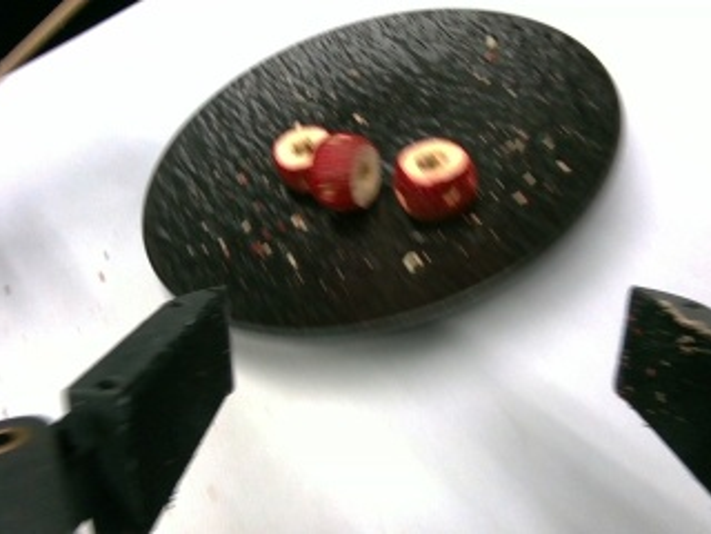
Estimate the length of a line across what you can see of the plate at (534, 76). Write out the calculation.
True size: about 19.8 cm
Edge pixels: (146, 240), (613, 96)
Apparent size = sqrt((613 - 146)^2 + (240 - 96)^2) = 489 px
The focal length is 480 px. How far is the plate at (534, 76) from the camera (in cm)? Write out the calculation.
Depth = focal length * true size / apparent size = 480 * 19.8 / 489 = 19.4 cm
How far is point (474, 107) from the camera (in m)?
0.219
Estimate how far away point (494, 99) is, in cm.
21.8
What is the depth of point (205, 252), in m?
0.199
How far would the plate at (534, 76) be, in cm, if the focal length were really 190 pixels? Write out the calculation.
Depth = focal length * true size / apparent size = 190 * 19.8 / 489 = 7.7 cm
